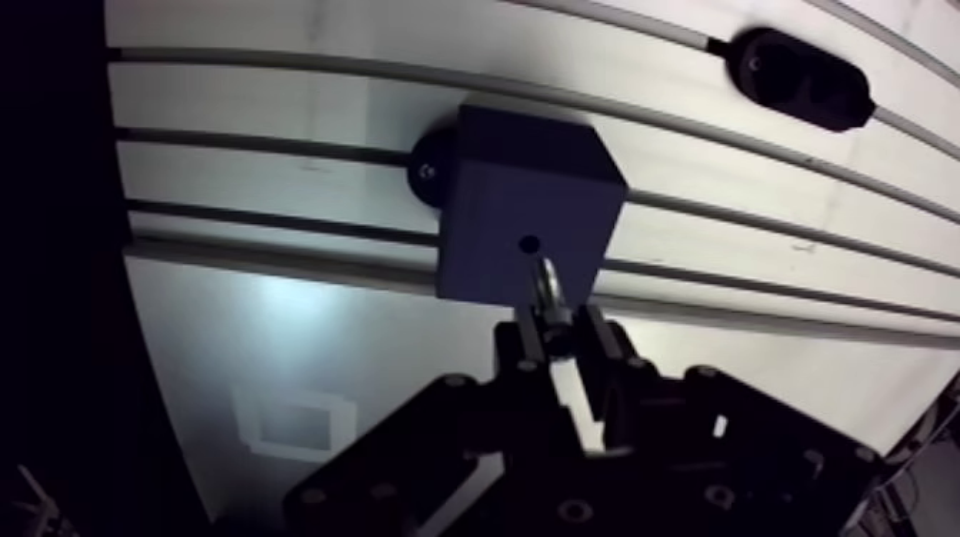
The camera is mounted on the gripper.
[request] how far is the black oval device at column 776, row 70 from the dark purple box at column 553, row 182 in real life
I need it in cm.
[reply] 15.2
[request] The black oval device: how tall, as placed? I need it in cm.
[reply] 4.0
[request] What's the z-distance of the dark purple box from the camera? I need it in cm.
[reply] 22.7
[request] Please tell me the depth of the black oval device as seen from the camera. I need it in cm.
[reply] 24.6
